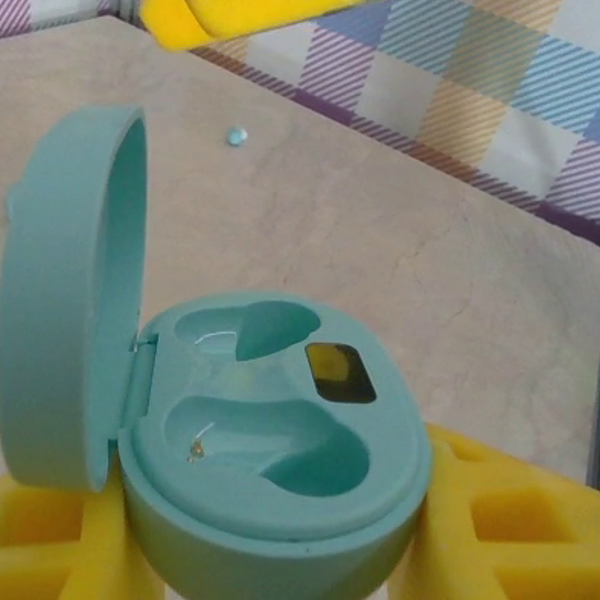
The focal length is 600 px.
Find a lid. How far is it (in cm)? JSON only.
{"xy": [69, 303], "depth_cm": 5.0}
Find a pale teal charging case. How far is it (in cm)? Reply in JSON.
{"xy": [258, 418], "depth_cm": 7.8}
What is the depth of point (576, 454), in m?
0.400
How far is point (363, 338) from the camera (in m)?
0.095
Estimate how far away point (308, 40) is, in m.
0.789
